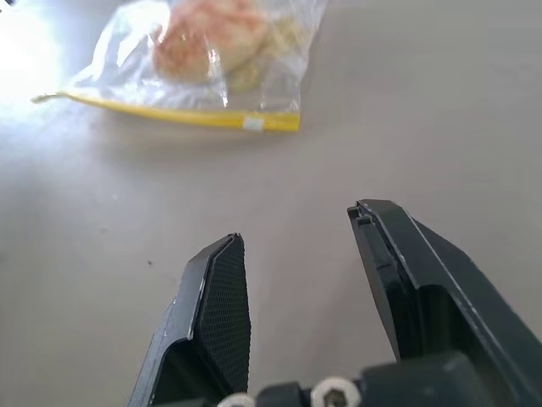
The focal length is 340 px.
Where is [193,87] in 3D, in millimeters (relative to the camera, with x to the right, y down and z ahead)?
(-47, -73, 210)

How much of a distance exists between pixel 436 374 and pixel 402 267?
0.019m

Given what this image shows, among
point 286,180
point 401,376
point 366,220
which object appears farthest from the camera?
point 286,180

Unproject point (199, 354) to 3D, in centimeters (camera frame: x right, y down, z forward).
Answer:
(-1.3, 2.9, 6.3)

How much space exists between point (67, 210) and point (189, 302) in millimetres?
161

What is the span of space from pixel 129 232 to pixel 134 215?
0.035 feet

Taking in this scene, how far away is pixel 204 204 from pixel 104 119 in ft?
0.393

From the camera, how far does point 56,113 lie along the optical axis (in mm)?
252

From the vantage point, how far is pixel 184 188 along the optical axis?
178mm

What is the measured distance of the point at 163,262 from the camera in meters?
0.152

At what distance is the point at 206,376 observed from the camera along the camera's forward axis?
6.5cm

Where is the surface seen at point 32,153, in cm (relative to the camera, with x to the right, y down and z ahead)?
(-16.8, -3.5, 23.4)

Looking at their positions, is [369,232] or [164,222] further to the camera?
[164,222]

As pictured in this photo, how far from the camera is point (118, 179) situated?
197 millimetres

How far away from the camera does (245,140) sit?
7.26 inches

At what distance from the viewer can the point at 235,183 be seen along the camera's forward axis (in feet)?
0.554

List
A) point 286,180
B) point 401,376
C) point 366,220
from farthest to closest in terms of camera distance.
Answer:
point 286,180 → point 366,220 → point 401,376

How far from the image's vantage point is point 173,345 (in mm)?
62

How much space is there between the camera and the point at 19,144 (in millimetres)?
243

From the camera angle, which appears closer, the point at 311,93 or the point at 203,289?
the point at 203,289

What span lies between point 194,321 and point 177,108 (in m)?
0.167

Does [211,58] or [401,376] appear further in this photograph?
[211,58]
